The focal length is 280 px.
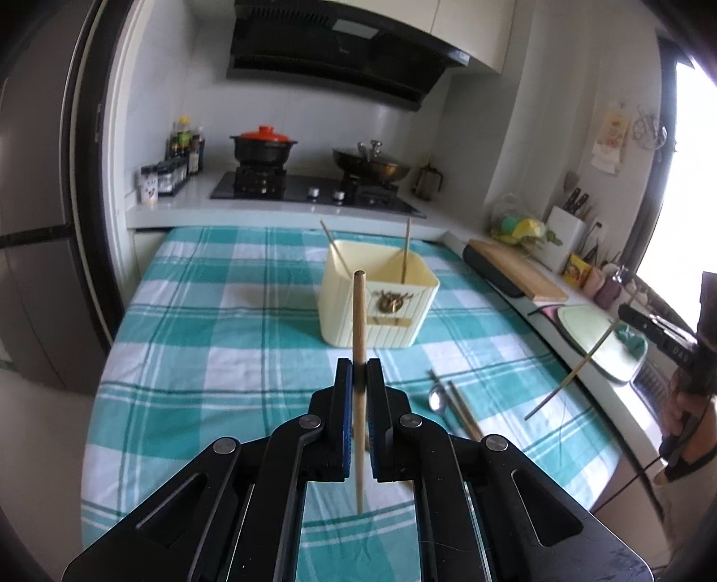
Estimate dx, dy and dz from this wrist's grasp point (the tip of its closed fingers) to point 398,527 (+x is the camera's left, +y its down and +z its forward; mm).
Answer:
(-44, 208, 83)

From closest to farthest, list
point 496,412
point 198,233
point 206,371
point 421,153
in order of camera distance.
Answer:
1. point 206,371
2. point 496,412
3. point 198,233
4. point 421,153

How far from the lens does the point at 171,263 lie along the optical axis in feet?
1.656

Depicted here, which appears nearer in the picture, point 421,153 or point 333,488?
point 333,488

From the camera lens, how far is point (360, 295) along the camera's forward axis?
0.473 feet

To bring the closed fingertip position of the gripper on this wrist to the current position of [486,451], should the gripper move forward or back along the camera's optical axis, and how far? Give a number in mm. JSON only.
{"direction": "back", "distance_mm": 75}

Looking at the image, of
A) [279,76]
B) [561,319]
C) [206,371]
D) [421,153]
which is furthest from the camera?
[421,153]

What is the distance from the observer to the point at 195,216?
63.6 centimetres

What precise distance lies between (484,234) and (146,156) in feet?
4.216

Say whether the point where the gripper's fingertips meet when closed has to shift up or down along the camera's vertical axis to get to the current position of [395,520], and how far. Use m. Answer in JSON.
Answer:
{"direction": "down", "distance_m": 0.204}

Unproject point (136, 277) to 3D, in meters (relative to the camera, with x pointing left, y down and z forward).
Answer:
(0.667, -0.057, 0.643)

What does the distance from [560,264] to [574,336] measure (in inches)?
21.97

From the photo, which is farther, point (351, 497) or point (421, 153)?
point (421, 153)

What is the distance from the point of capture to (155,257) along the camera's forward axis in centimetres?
50.7

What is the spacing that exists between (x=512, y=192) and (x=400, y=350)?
0.986m

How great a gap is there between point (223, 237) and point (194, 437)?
0.525 m

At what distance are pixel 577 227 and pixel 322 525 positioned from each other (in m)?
1.174

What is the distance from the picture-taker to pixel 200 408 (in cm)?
27.8

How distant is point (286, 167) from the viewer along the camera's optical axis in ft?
3.807

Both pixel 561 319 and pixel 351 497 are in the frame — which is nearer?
pixel 351 497

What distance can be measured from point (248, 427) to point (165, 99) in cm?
106.3

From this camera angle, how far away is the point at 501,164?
3.029ft

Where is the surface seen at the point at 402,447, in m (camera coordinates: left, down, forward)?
(-0.012, 0.040, 0.065)

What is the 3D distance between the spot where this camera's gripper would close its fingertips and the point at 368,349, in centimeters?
31.7

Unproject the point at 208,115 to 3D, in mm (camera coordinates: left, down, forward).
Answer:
(643, -788, 884)

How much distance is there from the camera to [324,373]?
0.379m

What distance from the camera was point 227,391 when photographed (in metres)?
0.312
